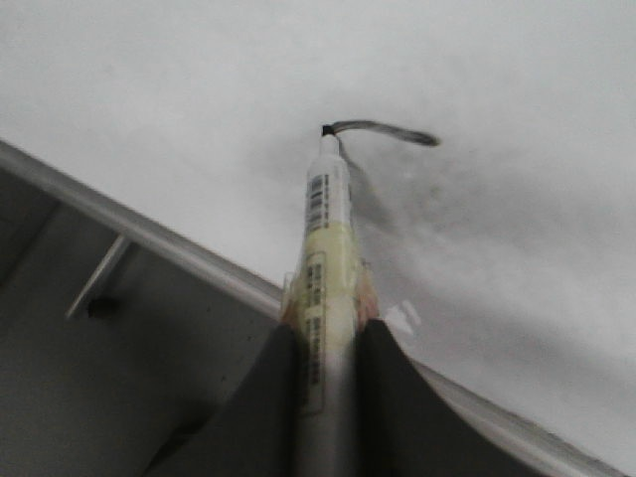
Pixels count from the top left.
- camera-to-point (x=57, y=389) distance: 1.11 meters.
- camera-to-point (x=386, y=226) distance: 0.18 meters.
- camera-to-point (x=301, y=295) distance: 0.12 meters.
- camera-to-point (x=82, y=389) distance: 1.10 meters.
